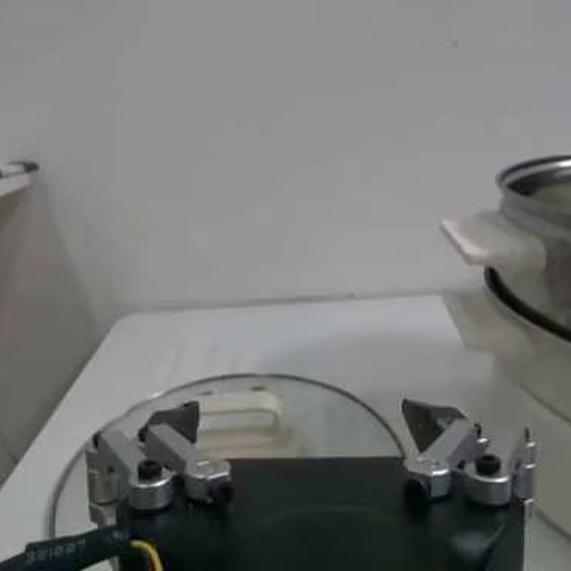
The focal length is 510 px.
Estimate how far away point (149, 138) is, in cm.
66.9
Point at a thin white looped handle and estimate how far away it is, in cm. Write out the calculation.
Position in the image: (494, 244)
Edges: (450, 242), (542, 242)
Span in the image = 542 - 450 = 92 px
Physical span ≈ 5.4 cm
Depth = focal length · physical span / span in the image = 510 · 5.4 / 92 = 29.9 cm
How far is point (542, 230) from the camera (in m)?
0.296
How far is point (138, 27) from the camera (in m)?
0.619
